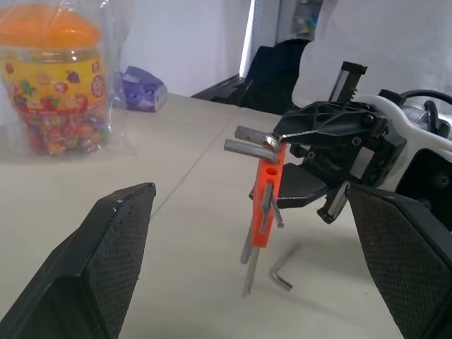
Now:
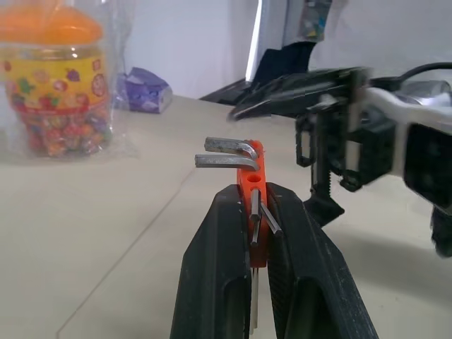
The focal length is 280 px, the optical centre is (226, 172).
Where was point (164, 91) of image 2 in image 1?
[159, 90]
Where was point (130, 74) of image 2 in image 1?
[125, 73]
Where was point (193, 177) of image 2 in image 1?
[192, 174]
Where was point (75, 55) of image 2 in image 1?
[74, 58]
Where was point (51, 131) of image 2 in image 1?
[51, 131]
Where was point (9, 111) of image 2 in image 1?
[10, 112]
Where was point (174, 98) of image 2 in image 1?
[168, 96]
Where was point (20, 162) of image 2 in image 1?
[22, 160]
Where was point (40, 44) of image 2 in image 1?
[41, 48]
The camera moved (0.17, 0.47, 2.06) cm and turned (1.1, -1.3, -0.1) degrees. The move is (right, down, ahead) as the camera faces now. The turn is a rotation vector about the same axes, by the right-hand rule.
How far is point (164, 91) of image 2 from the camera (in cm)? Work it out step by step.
Same point in image 1: (159, 90)
Lens distortion: small
Corrected for the turn = (159, 90) rotated by (-1.1, 1.3, 0.1) degrees = (166, 96)
Disparity in y = 96 - 91 = 5 px, too small to triangulate
Depth by eye ≈ 60.7 cm
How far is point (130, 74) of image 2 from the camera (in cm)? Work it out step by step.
Same point in image 1: (125, 73)
Lens distortion: small
Corrected for the turn = (125, 73) rotated by (-1.1, 1.3, 0.1) degrees = (133, 80)
Disparity in y = 80 - 74 = 6 px, too small to triangulate
Depth by eye ≈ 62.8 cm
